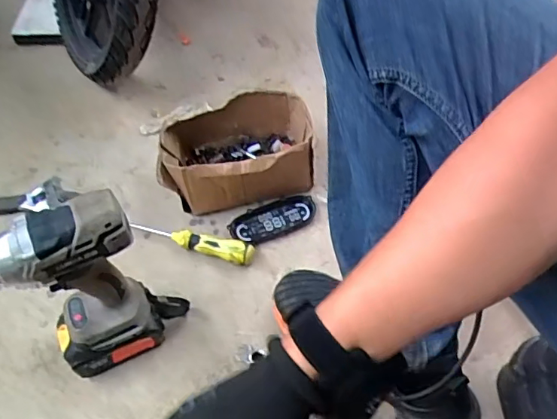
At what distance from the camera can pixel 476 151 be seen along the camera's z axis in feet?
1.00

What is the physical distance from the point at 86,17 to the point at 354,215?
2.333ft

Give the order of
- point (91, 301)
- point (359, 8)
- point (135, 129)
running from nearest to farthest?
point (359, 8) → point (91, 301) → point (135, 129)

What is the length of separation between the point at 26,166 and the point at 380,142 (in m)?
0.65

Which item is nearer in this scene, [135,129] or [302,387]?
[302,387]

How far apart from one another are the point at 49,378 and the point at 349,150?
1.518 feet

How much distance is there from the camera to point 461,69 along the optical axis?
1.166 feet

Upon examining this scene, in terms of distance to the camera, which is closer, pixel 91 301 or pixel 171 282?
pixel 91 301

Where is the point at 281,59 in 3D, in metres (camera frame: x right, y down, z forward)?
(0.005, -0.285, 0.978)

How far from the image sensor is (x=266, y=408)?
30.8 centimetres

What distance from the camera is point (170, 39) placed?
100.1cm

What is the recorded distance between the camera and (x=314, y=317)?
1.055 feet

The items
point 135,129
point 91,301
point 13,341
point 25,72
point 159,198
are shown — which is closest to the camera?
point 91,301

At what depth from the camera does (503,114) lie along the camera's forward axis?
0.30 m

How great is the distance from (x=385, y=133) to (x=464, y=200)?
5.19 inches

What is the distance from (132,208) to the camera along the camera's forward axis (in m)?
0.77

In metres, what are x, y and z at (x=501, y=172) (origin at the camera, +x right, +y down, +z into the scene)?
(0.124, -0.020, 0.285)

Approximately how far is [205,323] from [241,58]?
0.55m

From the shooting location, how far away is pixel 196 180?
0.71 meters

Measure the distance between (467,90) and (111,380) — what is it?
0.52m

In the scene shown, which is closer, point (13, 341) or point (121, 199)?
point (13, 341)

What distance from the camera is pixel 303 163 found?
73.4 cm

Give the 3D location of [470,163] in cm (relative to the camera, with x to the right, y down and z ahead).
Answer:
(11.3, -2.7, 30.3)
